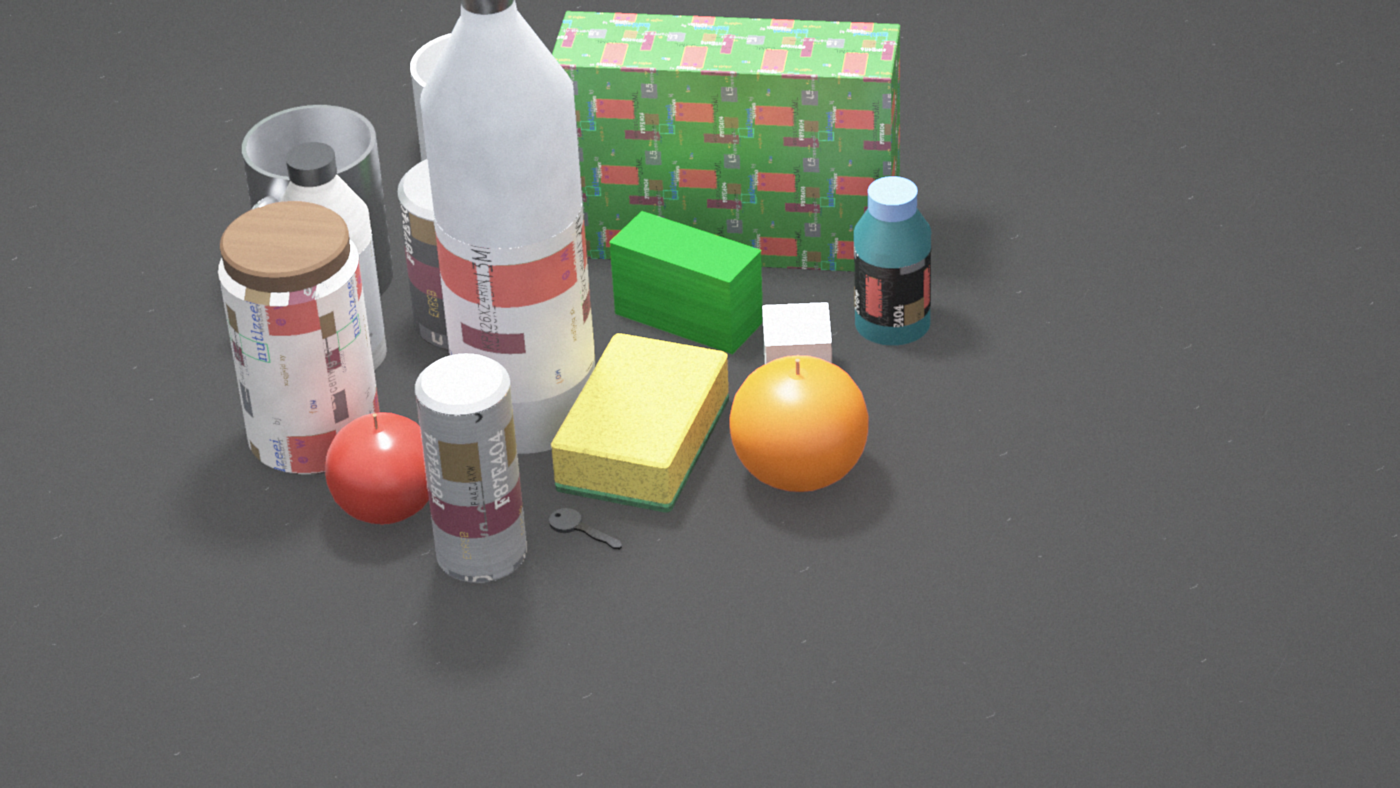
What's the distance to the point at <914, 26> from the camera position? Maybe 2.2 m.
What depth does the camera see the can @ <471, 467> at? That's 1.7 m.
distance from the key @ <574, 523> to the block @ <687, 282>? Estimated: 0.2 m.
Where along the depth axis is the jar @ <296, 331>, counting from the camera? Looks like 1.8 m.
